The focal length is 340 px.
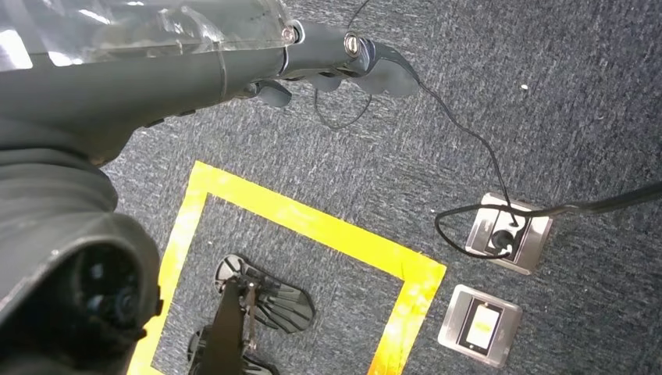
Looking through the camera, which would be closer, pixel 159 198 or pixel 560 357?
pixel 560 357

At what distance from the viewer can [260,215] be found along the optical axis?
0.679 metres

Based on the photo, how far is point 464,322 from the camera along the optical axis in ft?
1.850

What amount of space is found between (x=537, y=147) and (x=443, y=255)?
0.236 meters

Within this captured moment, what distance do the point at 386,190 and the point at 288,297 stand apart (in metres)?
0.275

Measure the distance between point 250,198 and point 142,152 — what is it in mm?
297

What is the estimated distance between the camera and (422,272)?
1.937 feet

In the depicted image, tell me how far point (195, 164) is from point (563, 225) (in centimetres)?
70.0

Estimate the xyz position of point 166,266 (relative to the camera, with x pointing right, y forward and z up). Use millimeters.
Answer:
(-365, 743, -182)

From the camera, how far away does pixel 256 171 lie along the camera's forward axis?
68.5cm

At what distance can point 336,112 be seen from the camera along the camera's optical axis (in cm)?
64.2

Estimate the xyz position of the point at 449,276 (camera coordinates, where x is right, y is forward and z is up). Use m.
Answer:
(0.203, 0.578, -0.159)

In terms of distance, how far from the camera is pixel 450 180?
582mm

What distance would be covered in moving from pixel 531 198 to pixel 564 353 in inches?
9.89

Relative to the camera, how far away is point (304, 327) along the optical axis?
63.7 cm

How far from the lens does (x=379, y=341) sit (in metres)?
0.608

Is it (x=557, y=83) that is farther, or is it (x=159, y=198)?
(x=159, y=198)

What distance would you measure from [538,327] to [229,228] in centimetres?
58.6

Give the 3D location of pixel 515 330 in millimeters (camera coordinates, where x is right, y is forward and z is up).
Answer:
(301, 545, -239)

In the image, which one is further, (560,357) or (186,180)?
(186,180)

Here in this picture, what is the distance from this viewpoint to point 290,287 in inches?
25.50
